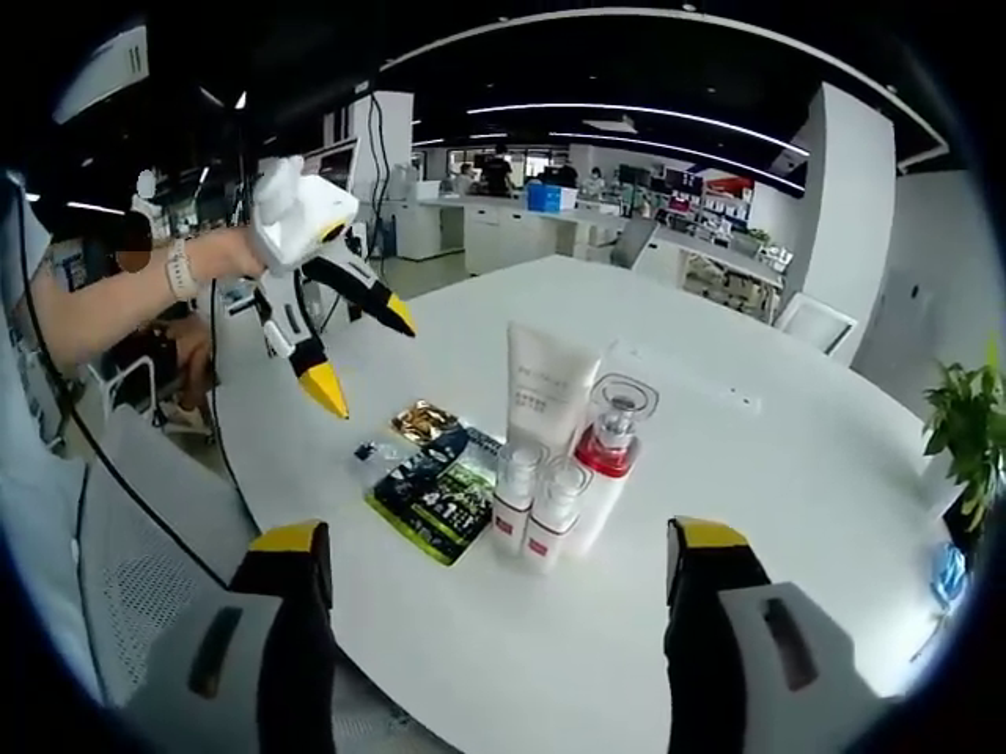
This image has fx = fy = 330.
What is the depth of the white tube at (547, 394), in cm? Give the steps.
True size ~ 4.9 cm
Opposite edges: (510, 382), (585, 406)
Size in the image = sqrt((585 - 510)**2 + (406 - 382)**2) = 79 px
Depth = focal length * true size / size in the image = 330 * 4.9 / 79 = 20.5 cm
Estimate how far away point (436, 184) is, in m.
3.293
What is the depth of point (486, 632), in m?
0.195
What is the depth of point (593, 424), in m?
0.198
